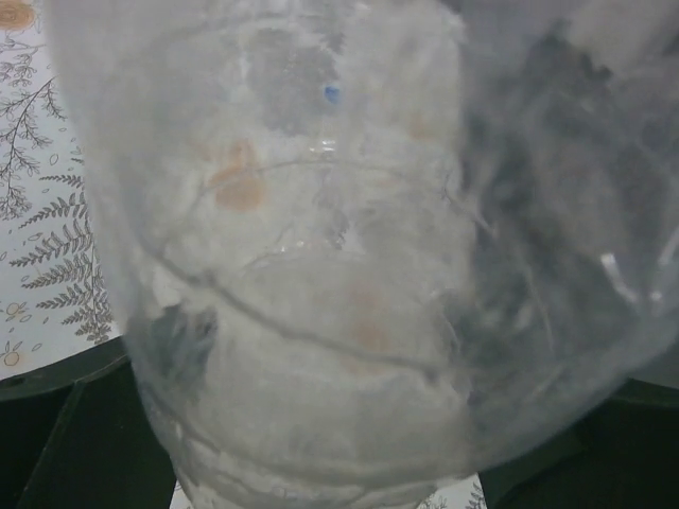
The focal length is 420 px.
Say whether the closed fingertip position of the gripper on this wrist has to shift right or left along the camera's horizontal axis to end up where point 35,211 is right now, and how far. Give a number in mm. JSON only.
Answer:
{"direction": "left", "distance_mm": 218}

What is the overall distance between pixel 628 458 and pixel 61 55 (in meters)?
0.467

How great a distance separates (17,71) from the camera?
1.148 ft

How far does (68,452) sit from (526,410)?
0.285 ft

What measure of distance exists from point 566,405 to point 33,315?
0.317 meters

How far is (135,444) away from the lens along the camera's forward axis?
92 mm

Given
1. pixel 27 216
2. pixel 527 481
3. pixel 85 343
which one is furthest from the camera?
pixel 27 216

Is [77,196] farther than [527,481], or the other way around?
[77,196]

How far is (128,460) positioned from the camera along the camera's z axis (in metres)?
0.090

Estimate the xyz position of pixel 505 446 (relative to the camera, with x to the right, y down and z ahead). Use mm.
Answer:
(41, 44, 96)

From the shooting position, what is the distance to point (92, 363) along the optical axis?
0.087m

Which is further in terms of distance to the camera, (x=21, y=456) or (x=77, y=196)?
(x=77, y=196)

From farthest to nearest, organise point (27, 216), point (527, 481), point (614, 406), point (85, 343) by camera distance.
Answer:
point (27, 216)
point (85, 343)
point (527, 481)
point (614, 406)

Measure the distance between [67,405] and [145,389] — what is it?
30 mm

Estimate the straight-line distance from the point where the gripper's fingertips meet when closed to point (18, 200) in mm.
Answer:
286

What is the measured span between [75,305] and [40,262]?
42 mm

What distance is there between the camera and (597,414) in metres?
0.063

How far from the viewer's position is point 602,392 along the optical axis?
7.0 cm

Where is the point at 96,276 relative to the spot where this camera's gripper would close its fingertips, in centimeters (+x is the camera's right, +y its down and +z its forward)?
(-16.9, -0.5, 14.9)

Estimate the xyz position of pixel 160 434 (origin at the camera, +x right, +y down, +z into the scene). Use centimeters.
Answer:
(-4.4, 4.5, 10.7)

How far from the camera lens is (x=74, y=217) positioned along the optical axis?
31.2 cm

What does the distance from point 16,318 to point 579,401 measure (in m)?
0.324

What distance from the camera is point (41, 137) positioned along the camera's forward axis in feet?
1.087

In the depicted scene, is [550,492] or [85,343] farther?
[85,343]

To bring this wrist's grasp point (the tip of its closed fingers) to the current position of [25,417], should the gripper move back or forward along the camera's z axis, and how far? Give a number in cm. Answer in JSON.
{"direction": "back", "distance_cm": 9.0}

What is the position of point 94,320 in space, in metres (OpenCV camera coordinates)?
(-0.164, 0.043, 0.286)

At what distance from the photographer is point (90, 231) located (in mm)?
311
